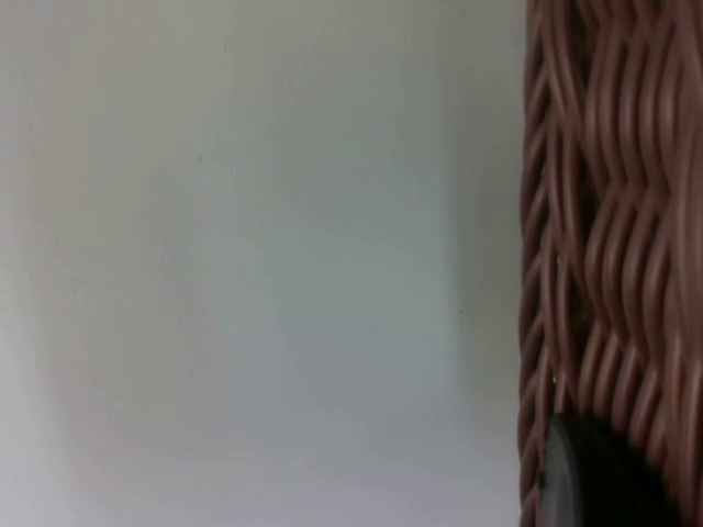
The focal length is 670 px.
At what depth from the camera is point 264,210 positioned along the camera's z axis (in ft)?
0.849

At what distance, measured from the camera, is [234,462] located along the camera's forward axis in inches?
10.75

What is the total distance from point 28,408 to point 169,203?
0.087 metres

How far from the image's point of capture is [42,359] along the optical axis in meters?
0.236

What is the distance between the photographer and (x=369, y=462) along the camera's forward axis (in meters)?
0.299

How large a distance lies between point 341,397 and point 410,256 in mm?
68

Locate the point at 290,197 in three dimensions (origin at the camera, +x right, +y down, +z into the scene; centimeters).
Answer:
(-2.5, -3.1, 26.2)

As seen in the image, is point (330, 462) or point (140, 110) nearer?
point (140, 110)

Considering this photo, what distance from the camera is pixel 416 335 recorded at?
0.297 m

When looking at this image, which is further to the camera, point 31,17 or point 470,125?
point 470,125

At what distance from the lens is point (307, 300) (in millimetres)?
272

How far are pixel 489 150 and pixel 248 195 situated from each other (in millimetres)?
110

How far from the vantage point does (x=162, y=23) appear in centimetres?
23.4

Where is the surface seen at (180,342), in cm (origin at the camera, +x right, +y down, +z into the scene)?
(-6.6, 2.5, 25.5)

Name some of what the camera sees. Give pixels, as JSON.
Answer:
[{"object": "wicker wall", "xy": [615, 220]}]

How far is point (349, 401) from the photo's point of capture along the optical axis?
0.952ft

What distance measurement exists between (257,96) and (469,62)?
9.4 cm
